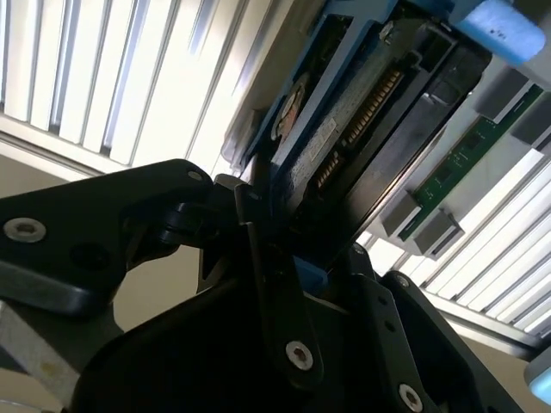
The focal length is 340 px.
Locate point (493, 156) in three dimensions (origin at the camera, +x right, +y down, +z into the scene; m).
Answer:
(0.168, -0.037, 0.258)

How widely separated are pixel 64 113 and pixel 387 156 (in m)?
0.273

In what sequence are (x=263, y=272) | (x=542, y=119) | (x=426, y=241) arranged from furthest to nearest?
1. (x=426, y=241)
2. (x=542, y=119)
3. (x=263, y=272)

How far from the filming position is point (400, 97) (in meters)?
0.096

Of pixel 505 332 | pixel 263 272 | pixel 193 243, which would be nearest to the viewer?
pixel 263 272

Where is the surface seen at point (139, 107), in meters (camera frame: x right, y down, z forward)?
(-0.106, -0.077, 0.267)

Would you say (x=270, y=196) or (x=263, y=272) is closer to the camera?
(x=263, y=272)

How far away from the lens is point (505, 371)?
415 mm

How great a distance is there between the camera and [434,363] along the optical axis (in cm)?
9.3

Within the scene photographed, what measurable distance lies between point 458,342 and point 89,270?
9.7 centimetres

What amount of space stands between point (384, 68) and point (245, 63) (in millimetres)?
166

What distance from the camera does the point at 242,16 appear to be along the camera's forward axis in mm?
229

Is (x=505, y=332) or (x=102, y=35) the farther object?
(x=505, y=332)

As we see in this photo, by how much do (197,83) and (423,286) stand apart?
288 mm

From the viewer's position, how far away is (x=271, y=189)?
0.142 m

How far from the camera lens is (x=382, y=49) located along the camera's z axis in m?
0.104

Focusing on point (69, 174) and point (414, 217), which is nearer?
point (414, 217)

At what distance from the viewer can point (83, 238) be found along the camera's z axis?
7.1 cm

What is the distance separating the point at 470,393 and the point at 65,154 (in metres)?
0.324

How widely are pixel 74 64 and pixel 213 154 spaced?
0.121m

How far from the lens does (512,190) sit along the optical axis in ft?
0.922

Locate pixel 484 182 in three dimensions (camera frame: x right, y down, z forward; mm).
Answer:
(169, -18, 271)

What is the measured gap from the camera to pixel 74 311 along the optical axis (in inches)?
2.45
